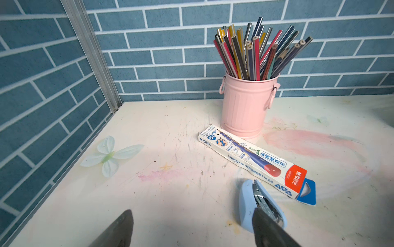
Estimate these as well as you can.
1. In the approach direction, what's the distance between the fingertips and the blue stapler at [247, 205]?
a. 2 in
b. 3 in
a.
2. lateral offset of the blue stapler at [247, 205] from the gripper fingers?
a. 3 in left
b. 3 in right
b.
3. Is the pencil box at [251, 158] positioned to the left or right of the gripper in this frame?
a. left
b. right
b.
